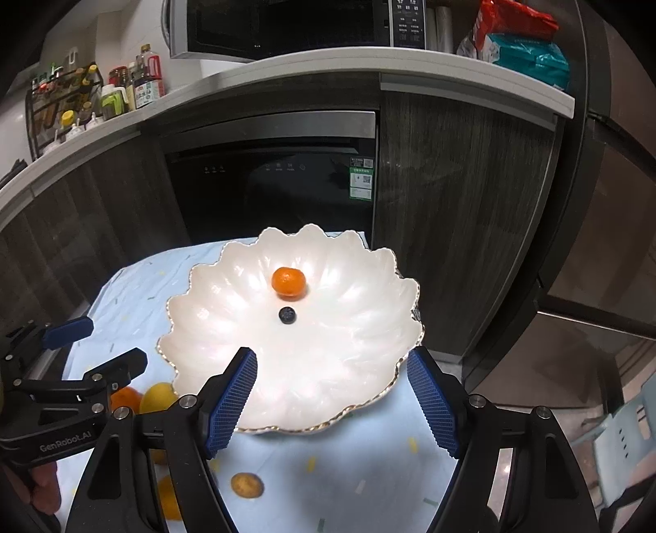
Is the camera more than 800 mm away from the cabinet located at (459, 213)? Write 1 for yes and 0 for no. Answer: 0
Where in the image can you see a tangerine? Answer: (288, 282)
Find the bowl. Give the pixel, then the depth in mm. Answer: (328, 381), 247 mm
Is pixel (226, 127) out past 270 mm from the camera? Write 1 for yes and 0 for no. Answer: 1
